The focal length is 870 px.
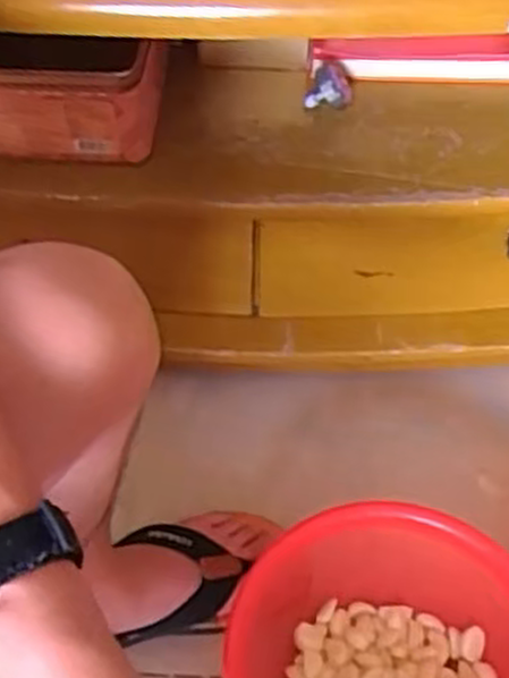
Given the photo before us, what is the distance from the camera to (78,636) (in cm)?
32.0

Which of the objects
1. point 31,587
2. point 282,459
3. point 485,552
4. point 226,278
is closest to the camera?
point 31,587

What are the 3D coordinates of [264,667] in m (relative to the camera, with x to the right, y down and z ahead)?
(0.008, 0.287, 0.786)

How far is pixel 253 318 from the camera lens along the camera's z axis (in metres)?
0.893

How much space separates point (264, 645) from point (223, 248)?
35.7cm

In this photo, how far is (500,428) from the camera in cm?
94.7

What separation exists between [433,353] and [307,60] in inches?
12.46

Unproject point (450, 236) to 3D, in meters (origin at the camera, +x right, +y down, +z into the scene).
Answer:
(0.179, -0.095, 0.796)

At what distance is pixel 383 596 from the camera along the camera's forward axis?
2.665 feet

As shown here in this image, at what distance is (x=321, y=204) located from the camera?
746 mm

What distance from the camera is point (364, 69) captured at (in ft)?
2.718

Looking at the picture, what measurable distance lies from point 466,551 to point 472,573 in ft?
0.063

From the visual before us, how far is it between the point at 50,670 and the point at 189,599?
48.2cm

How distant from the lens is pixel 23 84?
70.0 cm

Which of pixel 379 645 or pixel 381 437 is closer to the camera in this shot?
pixel 379 645

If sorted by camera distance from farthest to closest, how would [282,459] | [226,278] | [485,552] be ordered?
[282,459], [226,278], [485,552]

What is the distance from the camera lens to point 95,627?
0.326m

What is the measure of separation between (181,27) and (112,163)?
22.7cm

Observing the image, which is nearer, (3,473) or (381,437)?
(3,473)

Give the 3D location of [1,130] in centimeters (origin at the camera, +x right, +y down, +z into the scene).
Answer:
(-22.2, -18.3, 74.1)

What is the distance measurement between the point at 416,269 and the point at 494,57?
21.1 centimetres

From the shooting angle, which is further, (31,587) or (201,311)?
(201,311)

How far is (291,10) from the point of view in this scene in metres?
0.552
